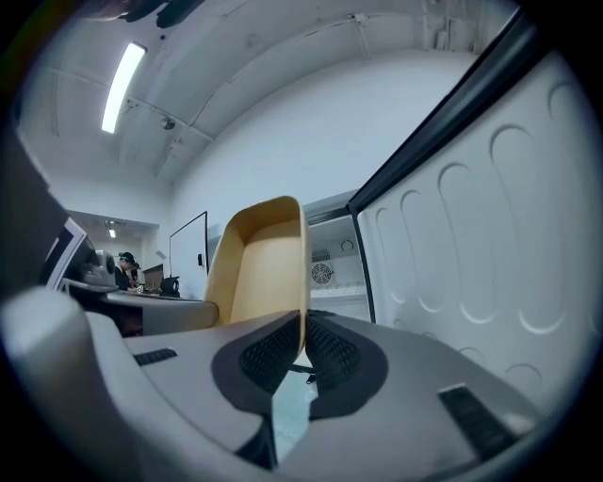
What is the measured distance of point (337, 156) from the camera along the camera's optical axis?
832 millimetres

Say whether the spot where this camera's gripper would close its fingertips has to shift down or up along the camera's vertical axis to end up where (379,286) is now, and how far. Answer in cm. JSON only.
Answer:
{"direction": "down", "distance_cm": 2.7}

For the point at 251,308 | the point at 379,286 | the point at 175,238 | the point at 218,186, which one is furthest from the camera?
the point at 175,238

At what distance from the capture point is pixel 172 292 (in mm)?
1041

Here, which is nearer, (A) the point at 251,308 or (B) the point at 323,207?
(A) the point at 251,308

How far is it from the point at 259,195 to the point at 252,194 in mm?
92

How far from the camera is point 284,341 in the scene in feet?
0.252

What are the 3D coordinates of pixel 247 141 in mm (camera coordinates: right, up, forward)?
(-574, 1031, 1268)

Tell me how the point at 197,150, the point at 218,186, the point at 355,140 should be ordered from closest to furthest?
the point at 355,140 < the point at 218,186 < the point at 197,150

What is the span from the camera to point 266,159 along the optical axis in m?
1.107

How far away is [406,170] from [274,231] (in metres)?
0.180

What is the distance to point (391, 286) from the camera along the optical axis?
0.194 metres

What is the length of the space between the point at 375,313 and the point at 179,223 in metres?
2.753

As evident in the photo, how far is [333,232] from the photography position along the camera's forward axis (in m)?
0.439

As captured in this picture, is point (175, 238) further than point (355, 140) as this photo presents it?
Yes

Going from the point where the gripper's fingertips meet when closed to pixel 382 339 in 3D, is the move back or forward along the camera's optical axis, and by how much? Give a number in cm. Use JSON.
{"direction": "back", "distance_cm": 5.0}

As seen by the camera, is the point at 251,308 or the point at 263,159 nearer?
the point at 251,308

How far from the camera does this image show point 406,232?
0.521 feet

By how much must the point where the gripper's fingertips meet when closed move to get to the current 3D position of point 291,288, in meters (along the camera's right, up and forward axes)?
(-0.004, 0.002, 0.039)

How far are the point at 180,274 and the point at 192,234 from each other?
1.988 ft

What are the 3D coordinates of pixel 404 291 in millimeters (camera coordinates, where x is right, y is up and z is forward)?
(143, -72, 168)

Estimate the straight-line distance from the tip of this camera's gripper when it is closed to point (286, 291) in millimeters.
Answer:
40

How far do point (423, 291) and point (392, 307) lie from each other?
72mm

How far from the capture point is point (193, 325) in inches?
3.64

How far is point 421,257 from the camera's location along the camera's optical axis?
13.8cm

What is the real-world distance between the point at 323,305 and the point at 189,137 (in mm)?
2791

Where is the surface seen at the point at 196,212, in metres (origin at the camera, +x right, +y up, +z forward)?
(-1.387, 0.362, 1.606)
